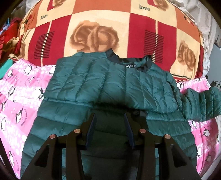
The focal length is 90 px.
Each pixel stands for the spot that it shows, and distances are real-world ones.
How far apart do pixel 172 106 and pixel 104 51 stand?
0.972 ft

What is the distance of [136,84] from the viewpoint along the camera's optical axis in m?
0.211

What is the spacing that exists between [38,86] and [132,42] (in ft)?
1.218

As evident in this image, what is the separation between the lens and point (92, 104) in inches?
6.72

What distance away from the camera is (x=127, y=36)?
27.7 centimetres

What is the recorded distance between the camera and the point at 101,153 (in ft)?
0.372

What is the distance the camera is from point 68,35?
0.263m

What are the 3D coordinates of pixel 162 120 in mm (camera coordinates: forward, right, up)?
(184, 136, -72)

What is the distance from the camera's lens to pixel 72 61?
0.226m

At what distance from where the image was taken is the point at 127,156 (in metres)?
0.114

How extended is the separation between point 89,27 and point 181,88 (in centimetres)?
50.0

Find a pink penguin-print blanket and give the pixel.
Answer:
[16,97]

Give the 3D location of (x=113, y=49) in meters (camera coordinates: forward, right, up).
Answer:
(0.294, 0.009, 0.166)

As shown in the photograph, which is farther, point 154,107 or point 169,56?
point 169,56

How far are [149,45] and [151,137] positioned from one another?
0.350 m

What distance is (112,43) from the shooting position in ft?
0.939

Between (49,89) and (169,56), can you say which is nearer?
(49,89)
